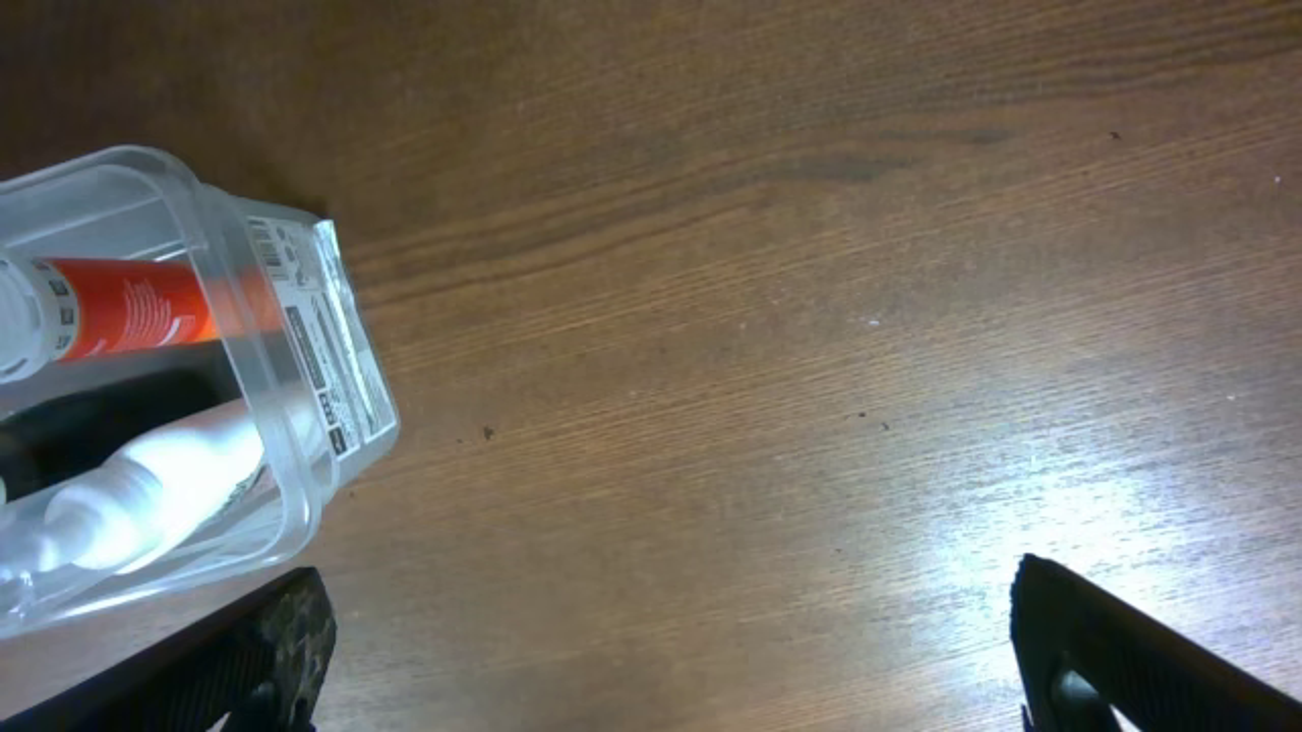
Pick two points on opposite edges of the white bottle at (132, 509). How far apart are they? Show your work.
Physical size ≈ 3.2 cm
Endpoints: (105, 463), (159, 554)
Size in pixels = √((159 − 105)² + (554 − 463)²) = 106 px
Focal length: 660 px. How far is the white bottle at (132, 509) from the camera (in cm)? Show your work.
Distance from the camera = focal length × physical size / size in pixels = 660 × 3.2 / 106 = 19.9 cm
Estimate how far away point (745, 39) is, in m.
0.27
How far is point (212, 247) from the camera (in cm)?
19.5
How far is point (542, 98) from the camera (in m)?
0.27
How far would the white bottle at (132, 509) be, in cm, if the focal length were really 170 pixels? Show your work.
Distance from the camera = focal length × physical size / size in pixels = 170 × 3.2 / 106 = 5.1 cm
